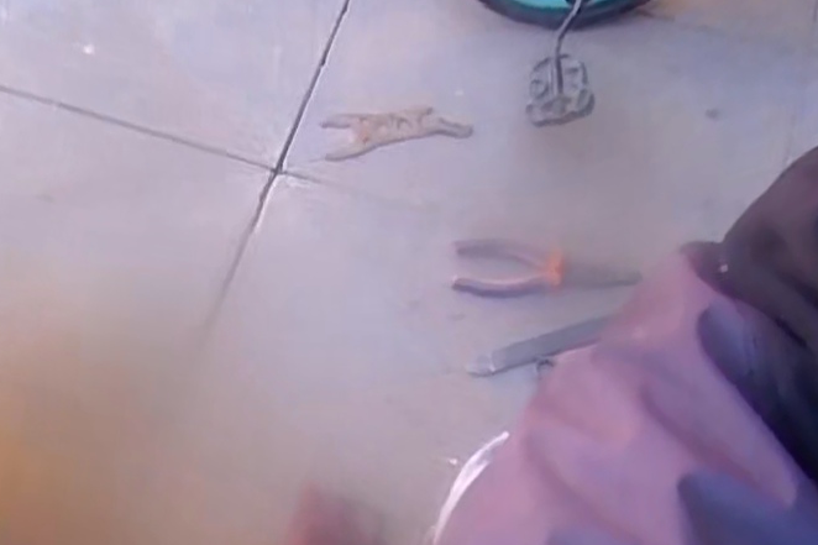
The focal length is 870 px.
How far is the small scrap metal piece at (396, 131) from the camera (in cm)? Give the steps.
Edge pixels: (324, 156), (473, 129)
Physical size across the view ≈ 16.3 cm
Size in the image = √((473 - 324)² + (156 - 129)²) = 151 px
Depth = focal length · physical size / size in the image = 870 · 16.3 / 151 = 93.9 cm
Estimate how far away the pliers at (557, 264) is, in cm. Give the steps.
Edge pixels: (453, 277), (640, 277)
Physical size across the view ≈ 18.2 cm
Size in the image = 640 - 453 = 187 px
Depth = focal length · physical size / size in the image = 870 · 18.2 / 187 = 84.7 cm
